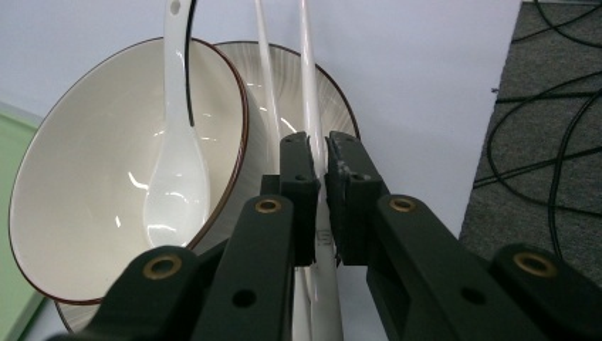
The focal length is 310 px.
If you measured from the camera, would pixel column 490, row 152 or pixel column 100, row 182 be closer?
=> pixel column 100, row 182
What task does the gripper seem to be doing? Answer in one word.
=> Grasping
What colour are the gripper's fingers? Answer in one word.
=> Black
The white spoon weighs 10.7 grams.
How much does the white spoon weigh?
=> 10.7 grams
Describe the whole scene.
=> A black gripper is closed around or right over a pair of pale chopsticks on a white surface. Beside it, a cream bowl with a dark brown rim holds a white spoon, and another dish with a similar rim sits beneath. Black cables lie on a grey carpet to the right.
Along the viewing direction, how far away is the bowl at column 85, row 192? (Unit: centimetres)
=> 15
